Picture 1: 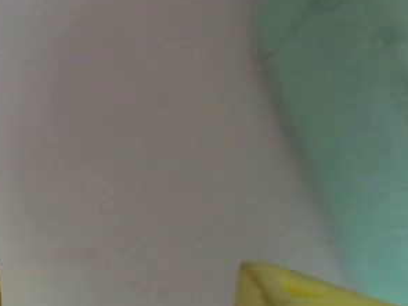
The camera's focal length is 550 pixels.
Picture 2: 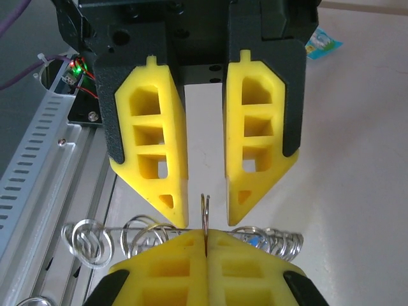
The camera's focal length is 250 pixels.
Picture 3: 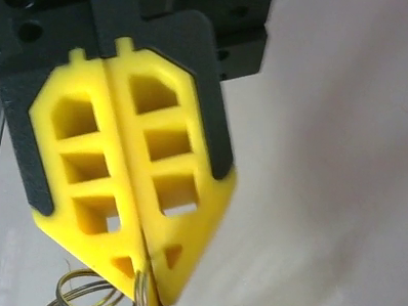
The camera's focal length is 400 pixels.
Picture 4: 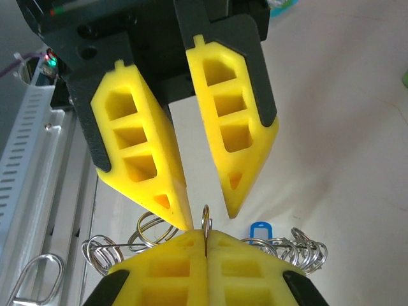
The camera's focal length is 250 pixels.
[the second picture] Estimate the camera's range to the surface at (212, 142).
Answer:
335 millimetres
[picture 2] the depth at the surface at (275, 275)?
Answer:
61 millimetres
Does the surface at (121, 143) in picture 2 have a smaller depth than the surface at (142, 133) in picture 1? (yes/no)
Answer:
Yes
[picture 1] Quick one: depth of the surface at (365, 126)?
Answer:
251 millimetres
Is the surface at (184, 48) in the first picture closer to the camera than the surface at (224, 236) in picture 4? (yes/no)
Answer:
No
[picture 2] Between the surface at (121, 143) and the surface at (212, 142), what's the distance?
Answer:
248 millimetres
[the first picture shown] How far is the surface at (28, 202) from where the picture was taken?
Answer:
254 millimetres
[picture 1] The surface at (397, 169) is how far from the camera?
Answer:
240 millimetres
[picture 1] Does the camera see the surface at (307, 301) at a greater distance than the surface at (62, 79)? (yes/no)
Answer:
No
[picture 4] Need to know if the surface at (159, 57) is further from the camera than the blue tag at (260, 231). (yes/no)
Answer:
No
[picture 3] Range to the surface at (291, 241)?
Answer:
313 millimetres
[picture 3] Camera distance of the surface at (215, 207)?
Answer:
98 millimetres
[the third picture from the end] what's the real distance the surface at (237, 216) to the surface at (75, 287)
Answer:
223 millimetres
